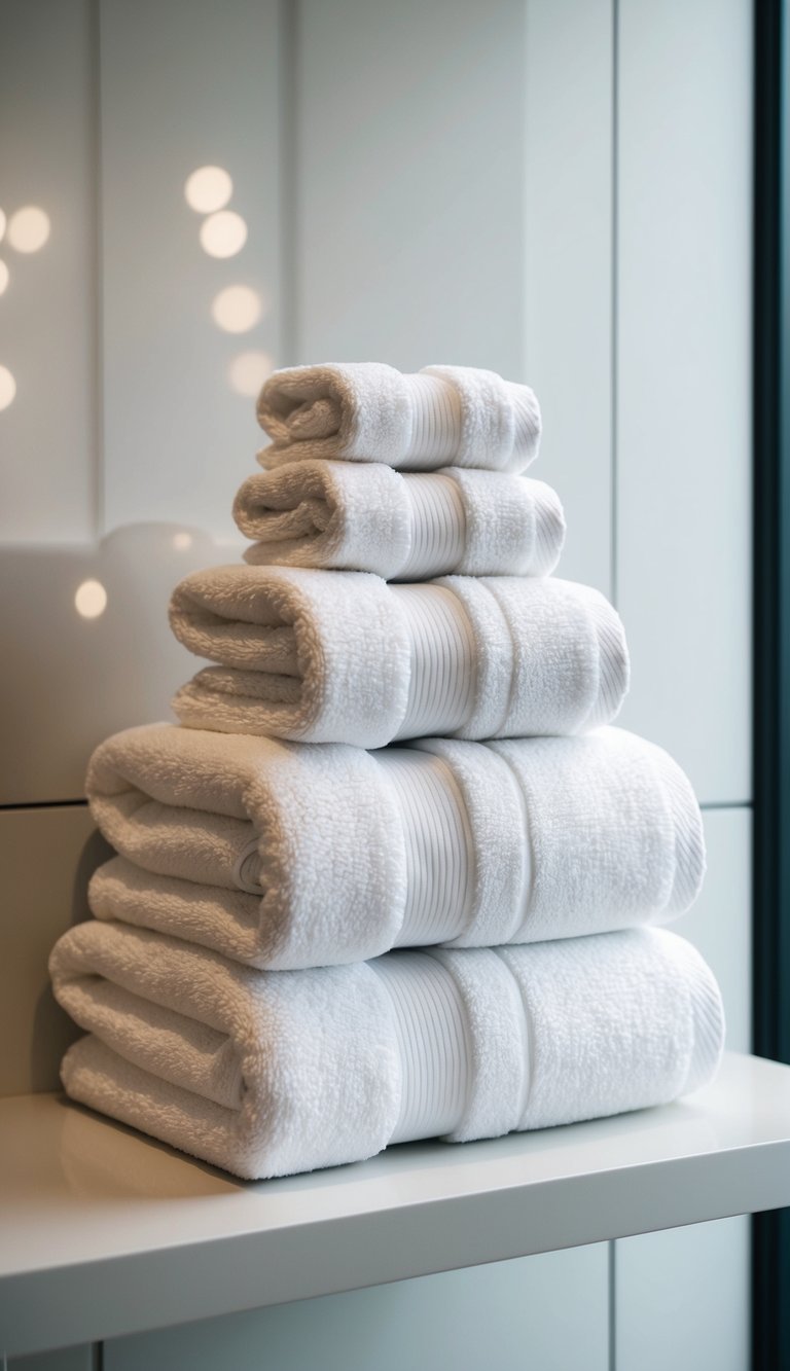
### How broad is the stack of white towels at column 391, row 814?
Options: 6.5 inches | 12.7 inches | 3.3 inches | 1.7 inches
12.7 inches

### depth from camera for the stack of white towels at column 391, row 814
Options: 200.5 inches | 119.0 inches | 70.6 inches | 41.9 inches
41.9 inches

